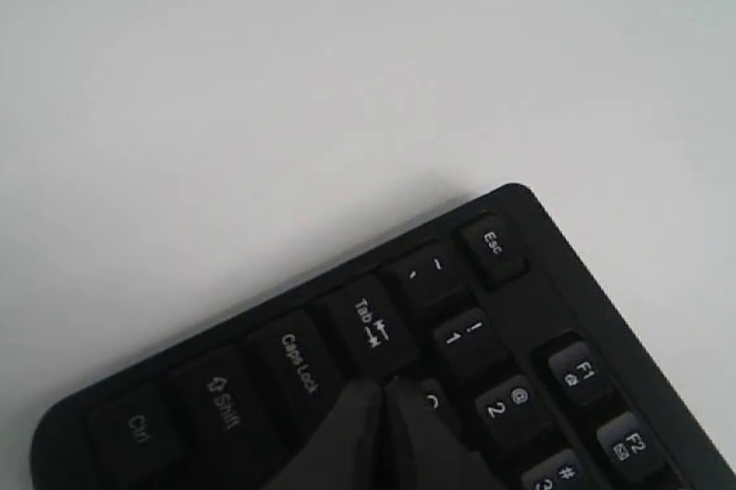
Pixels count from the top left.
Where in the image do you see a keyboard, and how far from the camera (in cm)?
(534, 243), 16.5 centimeters

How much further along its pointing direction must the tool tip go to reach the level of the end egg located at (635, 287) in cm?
end egg not visible

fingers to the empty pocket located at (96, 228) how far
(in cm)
not in this picture

